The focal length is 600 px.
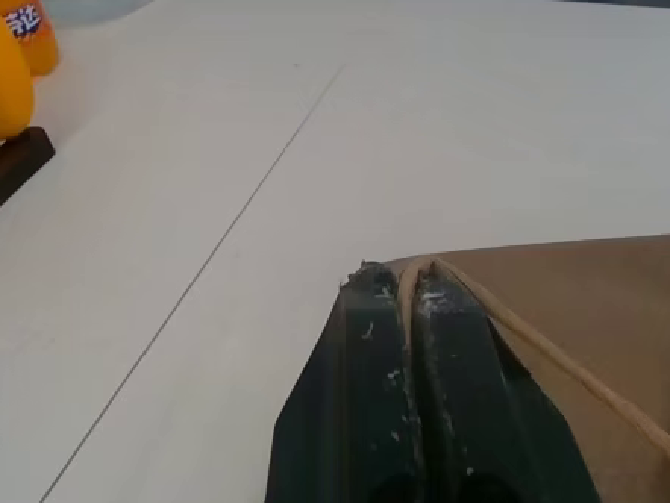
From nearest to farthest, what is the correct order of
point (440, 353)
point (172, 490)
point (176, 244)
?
1. point (440, 353)
2. point (172, 490)
3. point (176, 244)

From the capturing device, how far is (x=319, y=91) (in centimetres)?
48.6

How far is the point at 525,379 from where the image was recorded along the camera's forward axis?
70 millimetres

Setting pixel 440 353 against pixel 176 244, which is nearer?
pixel 440 353

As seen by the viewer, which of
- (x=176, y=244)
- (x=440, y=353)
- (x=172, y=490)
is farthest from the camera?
(x=176, y=244)

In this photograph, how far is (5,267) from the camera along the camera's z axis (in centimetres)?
36.4

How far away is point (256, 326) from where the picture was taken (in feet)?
1.047

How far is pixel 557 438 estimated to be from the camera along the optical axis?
6.3 centimetres

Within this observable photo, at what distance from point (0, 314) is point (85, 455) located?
113 mm

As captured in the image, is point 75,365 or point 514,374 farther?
point 75,365

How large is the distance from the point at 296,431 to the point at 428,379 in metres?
0.015

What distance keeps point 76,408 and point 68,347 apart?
39 mm

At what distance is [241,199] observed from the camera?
395mm

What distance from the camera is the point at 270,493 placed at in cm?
6.1

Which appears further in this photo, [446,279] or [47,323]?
[47,323]

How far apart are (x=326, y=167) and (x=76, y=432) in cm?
22.5

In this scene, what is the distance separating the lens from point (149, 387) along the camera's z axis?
0.978 feet

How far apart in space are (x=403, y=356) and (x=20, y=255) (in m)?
0.363

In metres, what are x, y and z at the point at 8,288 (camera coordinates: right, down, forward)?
(-0.191, 0.022, 0.352)

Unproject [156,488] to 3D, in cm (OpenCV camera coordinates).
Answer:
(-7.7, 10.3, 26.2)

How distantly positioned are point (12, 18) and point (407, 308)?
521 mm

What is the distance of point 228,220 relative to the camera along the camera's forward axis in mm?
381

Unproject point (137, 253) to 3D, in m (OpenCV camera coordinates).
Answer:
(-0.120, 0.001, 0.365)
